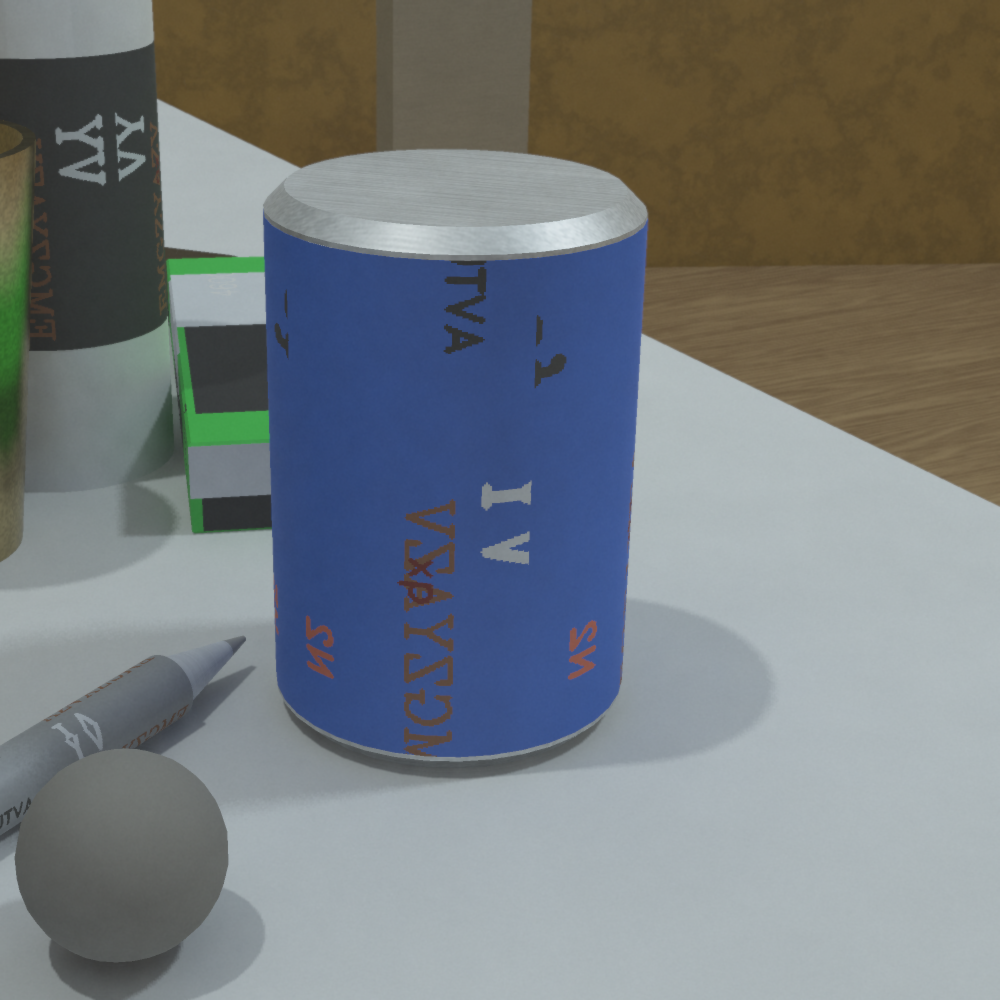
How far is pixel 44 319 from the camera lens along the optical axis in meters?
0.46

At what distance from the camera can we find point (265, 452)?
452 mm

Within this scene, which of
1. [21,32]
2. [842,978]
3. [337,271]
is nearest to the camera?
[842,978]

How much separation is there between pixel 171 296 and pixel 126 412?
9.6 cm

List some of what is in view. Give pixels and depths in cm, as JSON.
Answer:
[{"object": "ball", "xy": [121, 855], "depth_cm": 27.8}]

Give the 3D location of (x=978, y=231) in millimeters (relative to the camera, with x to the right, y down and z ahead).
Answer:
(1031, -578, 3831)

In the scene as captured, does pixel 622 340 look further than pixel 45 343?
No

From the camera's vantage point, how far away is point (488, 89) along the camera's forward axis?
2.83 meters

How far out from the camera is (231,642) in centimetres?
38.3

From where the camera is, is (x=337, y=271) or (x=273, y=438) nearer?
(x=337, y=271)

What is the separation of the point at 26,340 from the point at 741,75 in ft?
11.05

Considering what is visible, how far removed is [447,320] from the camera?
31.4 centimetres

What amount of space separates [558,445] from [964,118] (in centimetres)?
362.1

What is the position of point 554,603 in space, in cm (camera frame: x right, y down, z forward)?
(1.0, 2.0, 34.3)

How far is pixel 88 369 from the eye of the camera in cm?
47.0

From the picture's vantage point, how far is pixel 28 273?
422mm

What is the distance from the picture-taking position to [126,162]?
0.46 m

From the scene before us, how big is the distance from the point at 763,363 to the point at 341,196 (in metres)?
2.91
